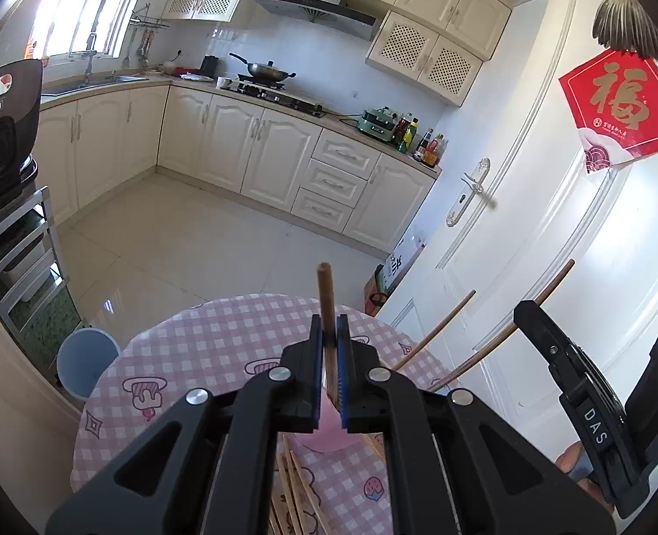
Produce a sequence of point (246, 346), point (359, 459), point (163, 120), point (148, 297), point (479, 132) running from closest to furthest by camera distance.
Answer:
point (359, 459) < point (246, 346) < point (148, 297) < point (479, 132) < point (163, 120)

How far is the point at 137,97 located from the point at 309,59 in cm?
131.2

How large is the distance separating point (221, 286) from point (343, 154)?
1.077 meters

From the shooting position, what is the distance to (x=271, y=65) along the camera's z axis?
5.126 feet

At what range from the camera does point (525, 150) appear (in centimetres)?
50.8

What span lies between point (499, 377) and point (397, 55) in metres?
1.888

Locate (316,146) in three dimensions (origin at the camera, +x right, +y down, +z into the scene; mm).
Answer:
(-78, -763, 1565)

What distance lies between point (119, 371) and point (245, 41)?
2399 mm

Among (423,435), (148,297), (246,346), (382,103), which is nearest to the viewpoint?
(423,435)

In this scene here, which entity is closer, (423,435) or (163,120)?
(423,435)

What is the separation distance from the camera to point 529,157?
1.617ft

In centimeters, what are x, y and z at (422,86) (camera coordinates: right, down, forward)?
(66.8, -128.1, 149.4)

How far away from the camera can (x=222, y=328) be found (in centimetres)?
32.0

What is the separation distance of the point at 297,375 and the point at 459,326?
662 mm

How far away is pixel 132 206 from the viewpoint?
1352mm

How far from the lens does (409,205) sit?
1737 mm

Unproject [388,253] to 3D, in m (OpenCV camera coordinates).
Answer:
(0.448, -0.105, 1.986)

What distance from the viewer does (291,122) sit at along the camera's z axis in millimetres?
1483

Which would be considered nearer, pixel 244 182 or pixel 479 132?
pixel 479 132

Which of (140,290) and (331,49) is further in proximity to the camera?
(331,49)

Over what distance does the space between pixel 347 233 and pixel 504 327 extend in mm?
1510

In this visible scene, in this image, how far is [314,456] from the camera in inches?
9.40

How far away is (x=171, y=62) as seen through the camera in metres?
1.568
